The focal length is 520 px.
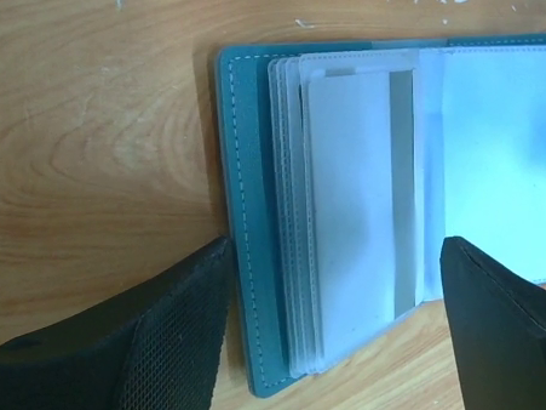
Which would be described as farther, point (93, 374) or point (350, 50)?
point (350, 50)

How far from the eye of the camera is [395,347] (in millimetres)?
208

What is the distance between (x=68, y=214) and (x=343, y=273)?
78 millimetres

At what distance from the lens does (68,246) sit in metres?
0.132

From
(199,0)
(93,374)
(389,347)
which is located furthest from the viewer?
(389,347)

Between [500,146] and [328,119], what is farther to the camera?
[500,146]

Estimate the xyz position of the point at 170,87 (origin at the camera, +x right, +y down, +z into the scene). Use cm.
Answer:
(-2.6, -3.0, 13.8)

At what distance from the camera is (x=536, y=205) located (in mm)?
191

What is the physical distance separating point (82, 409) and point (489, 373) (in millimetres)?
70

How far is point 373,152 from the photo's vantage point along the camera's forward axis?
0.160 meters

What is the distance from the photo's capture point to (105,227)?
0.446 ft

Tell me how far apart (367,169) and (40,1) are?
9.6 cm

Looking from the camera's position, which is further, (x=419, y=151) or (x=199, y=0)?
(x=419, y=151)

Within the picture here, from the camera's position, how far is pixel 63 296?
0.438 feet

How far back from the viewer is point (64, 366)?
6.4 cm

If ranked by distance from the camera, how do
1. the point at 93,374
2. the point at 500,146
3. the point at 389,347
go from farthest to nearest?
the point at 389,347, the point at 500,146, the point at 93,374

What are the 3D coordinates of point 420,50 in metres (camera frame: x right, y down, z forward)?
(0.049, -0.051, 0.167)

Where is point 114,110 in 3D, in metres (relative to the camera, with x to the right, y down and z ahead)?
(-0.038, -0.023, 0.132)

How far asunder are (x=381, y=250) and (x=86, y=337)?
0.108 meters

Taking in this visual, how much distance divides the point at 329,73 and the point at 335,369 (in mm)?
107

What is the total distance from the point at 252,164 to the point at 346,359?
90 millimetres

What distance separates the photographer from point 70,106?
0.126 meters

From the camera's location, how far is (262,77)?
0.465ft
